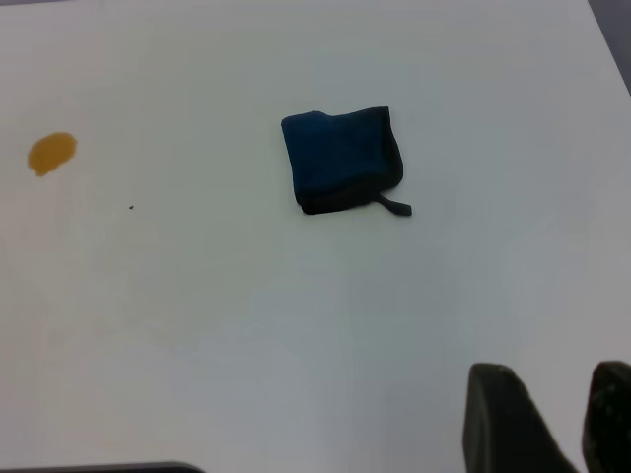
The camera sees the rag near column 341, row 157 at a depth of 59 centimeters.
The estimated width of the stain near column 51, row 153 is 5 centimeters.
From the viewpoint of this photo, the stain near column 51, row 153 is 62 centimeters away.
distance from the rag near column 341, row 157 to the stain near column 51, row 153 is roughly 30 centimeters
